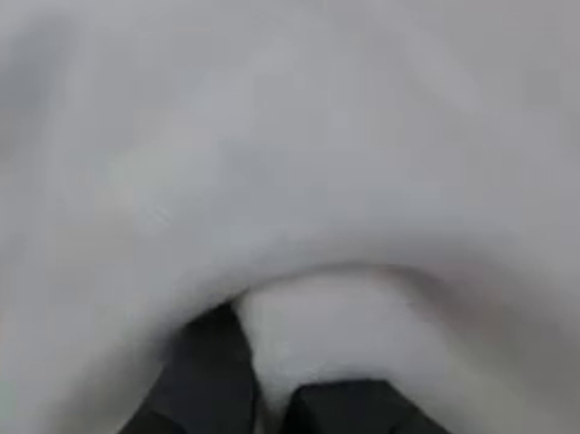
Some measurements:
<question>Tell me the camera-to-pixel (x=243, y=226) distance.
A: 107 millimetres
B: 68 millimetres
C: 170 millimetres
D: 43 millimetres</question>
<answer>A</answer>
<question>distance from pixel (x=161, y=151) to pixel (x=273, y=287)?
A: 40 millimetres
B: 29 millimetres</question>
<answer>B</answer>
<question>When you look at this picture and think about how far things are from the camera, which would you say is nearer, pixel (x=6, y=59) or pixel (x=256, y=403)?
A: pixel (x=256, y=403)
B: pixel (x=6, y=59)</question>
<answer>A</answer>
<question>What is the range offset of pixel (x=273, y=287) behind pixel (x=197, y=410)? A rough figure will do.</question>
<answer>30 millimetres</answer>
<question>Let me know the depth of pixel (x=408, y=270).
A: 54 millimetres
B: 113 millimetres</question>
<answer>B</answer>
